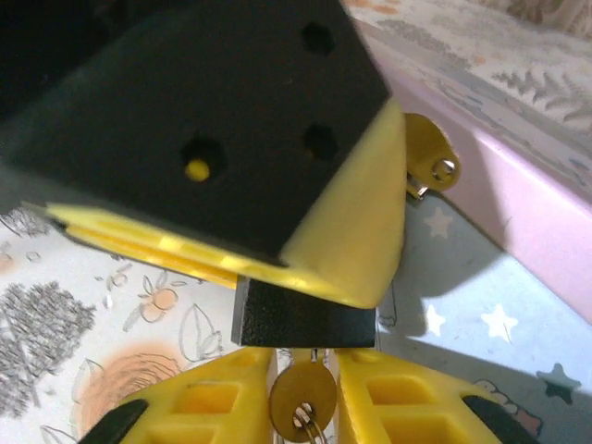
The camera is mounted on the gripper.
Q1. Estimate the true distance between the padlock seen at <305, 319> and the small brass key seen at <299, 398>.
A1. 0.017 m

Q2. The spot at pixel <151, 376> closer than 0.1 m to the lens?
[a] Yes
[b] No
A2. b

Q3. Please report the distance between the lens and the padlock seen at <305, 319>.
[a] 0.128 m
[b] 0.039 m
[c] 0.231 m
[d] 0.071 m
A3. d

Q4. What's the depth of the small brass key seen at <299, 398> in this frame?
[a] 0.073 m
[b] 0.025 m
[c] 0.043 m
A4. a

Q5. Is the spot at pixel <371, 96> more than 0.041 m from where the picture was taken?
[a] Yes
[b] No
A5. a

Q6. closest to cam between the spot at pixel <251, 168> and the spot at pixel <201, 372>?
[a] the spot at pixel <201, 372>
[b] the spot at pixel <251, 168>
A6. b

Q7. Quick check: how far is the spot at pixel <464, 263> from the spot at pixel <383, 284>?
[a] 0.028 m
[b] 0.013 m
A7. a

Q8. How much distance separates the camera from the spot at pixel <65, 319>?
[a] 0.154 m
[b] 0.393 m
[c] 0.246 m
A8. a

